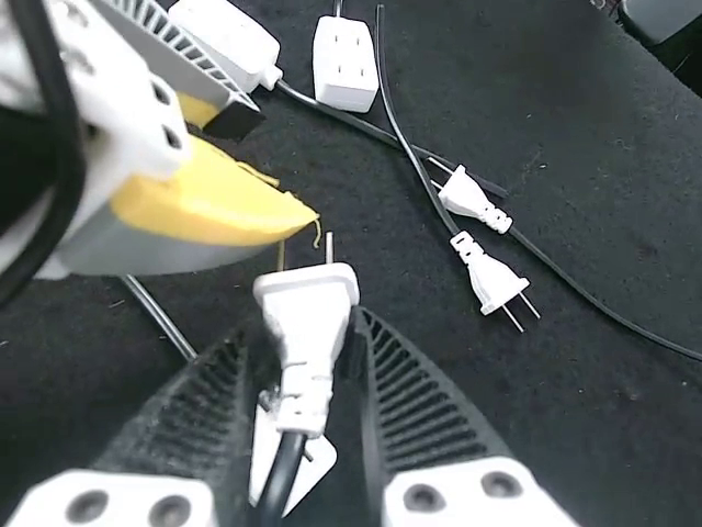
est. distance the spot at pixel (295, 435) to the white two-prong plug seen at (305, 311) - 2.6 cm.
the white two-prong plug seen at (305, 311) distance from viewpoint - 11.1 cm.
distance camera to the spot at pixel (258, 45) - 24.2 cm.
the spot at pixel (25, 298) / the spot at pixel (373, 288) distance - 13.4 cm.
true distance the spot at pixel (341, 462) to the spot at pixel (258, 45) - 19.1 cm.
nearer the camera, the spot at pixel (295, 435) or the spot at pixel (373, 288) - The spot at pixel (295, 435).
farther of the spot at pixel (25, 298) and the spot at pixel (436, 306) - The spot at pixel (436, 306).
